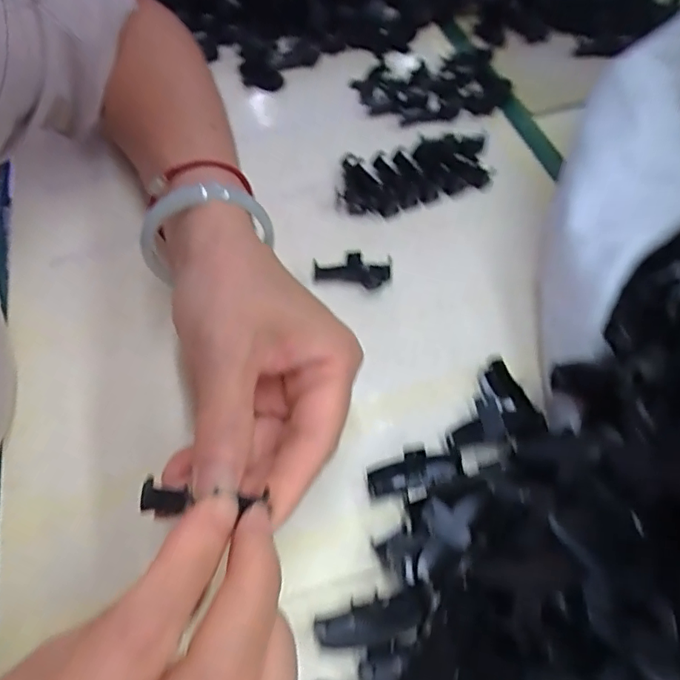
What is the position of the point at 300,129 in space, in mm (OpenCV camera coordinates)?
(-27, -145, 382)

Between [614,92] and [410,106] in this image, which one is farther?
[410,106]

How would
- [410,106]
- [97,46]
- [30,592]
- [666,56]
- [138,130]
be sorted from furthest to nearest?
1. [410,106]
2. [138,130]
3. [97,46]
4. [666,56]
5. [30,592]

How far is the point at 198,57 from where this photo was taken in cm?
32.2

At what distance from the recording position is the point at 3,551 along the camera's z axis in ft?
0.76

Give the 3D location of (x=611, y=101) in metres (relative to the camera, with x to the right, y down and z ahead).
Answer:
(0.138, -0.121, 0.282)

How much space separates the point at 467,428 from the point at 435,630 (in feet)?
0.27

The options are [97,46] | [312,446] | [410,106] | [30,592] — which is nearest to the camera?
[312,446]

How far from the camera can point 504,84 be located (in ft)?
1.22

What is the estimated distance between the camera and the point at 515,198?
319mm

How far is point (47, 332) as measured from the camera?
290 mm

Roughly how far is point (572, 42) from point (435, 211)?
192 mm

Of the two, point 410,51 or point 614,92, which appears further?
point 410,51

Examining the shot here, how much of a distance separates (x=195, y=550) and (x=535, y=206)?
25.4 cm

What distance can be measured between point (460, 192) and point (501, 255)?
52mm

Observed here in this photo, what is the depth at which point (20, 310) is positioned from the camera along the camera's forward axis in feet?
0.98

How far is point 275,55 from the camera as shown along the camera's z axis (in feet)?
1.33

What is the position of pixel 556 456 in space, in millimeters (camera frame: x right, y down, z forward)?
(85, 46, 218)

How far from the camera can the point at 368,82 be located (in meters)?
0.39

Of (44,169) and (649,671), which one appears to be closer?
(649,671)

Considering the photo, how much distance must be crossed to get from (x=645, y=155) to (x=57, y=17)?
288 millimetres

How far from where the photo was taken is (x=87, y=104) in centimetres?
30.5
